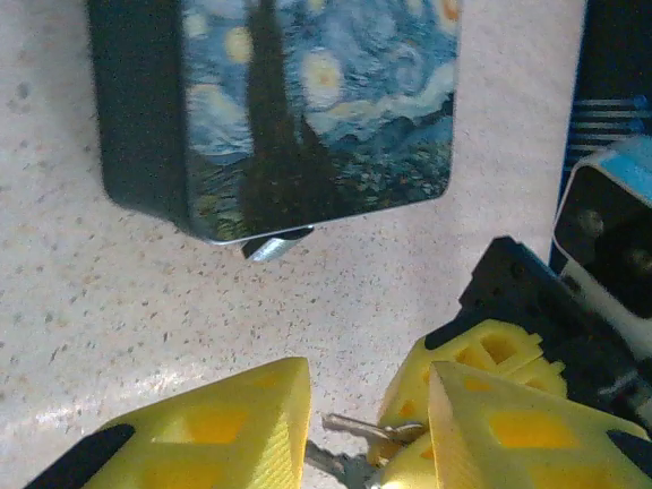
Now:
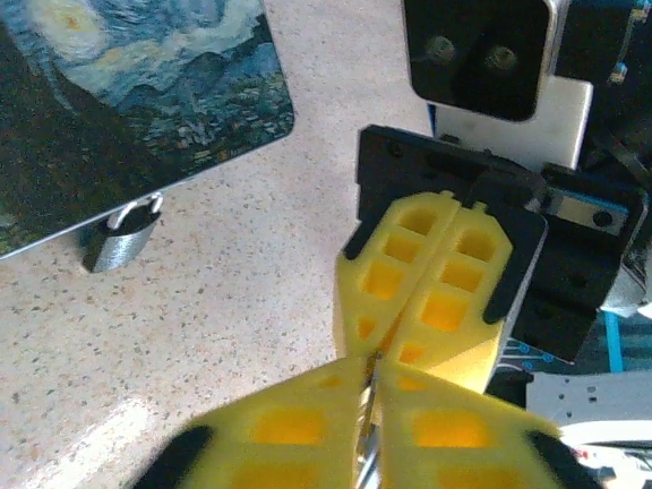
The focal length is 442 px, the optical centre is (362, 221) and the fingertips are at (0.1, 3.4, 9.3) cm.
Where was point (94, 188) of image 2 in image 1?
[293, 207]
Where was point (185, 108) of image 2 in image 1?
[372, 158]
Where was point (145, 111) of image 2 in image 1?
[345, 155]
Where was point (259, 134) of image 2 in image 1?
[417, 192]
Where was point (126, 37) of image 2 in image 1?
[353, 96]
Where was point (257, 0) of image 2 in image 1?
[452, 79]
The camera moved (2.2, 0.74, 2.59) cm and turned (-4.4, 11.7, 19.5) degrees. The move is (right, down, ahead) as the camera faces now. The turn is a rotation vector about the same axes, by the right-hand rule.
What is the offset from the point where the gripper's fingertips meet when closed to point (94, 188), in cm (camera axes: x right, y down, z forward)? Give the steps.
Match in image 1: (293, 207)
Lens distortion: small
Corrected for the turn = (293, 207) rotated by (4.4, -11.7, -19.5) degrees = (191, 213)
Disparity in x = 191 - 94 = 97 px
Pixels from centre = 191 - 362 = -171 px
Depth = (focal length × move right - pixels from centre × move ahead) / disparity = (442 × 2.2 - (-171) × 2.59) / 97 = (972.4 - (-442.89)) / 97 = 1415.29 / 97 = 14.6 cm
Right of the camera = (x - centre x) × depth / focal length = (94 - 362) × 14.6 / 442 = -8.9 cm
Down from the camera = (y - centre y) × depth / focal length = (188 - 221) × 14.6 / 442 = -1.1 cm
From the fingertips = (right, down, depth) - fingertips = (-8.9, -1.1, 14.6) - (0.1, 3.4, 9.3) = (-9.0, -4.5, 5.3) cm
Between the fingers? no
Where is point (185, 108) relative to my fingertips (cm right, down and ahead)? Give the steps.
Match in image 1: (372, 158)
Lens distortion: small
Corrected for the turn = (372, 158) rotated by (4.4, -11.7, -19.5) degrees = (254, 138)
Disparity in x = 254 - 185 = 69 px
Pixels from centre = 254 - 362 = -108 px
Depth = (focal length × move right - pixels from centre × move ahead) / disparity = (442 × 2.2 - (-108) × 2.59) / 69 = (972.4 - (-279.72)) / 69 = 1252.12 / 69 = 18.1 cm
Right of the camera = (x - centre x) × depth / focal length = (185 - 362) × 18.1 / 442 = -7.2 cm
Down from the camera = (y - centre y) × depth / focal length = (108 - 221) × 18.1 / 442 = -4.6 cm
From the fingertips = (right, down, depth) - fingertips = (-7.2, -4.6, 18.1) - (0.1, 3.4, 9.3) = (-7.3, -8.0, 8.8) cm
Between the fingers? no
